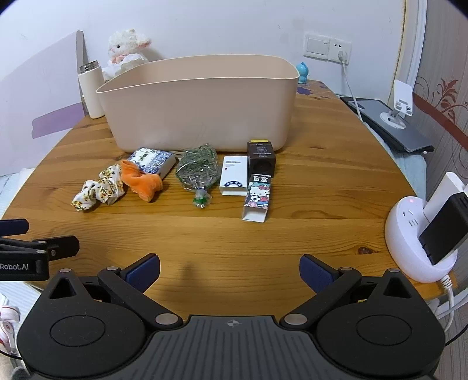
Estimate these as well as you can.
Prompt: For a 4 cm opening, is the small Hello Kitty box at pixel column 256, row 205 narrow enough? Write 1 for yes and 0 for no.
Response: 1

Prompt: How far do you reckon the beige bin at pixel column 228, row 100 is from the small Hello Kitty box at pixel column 256, row 205? No need to be exact. Tell me briefly.
Response: 13 cm or so.

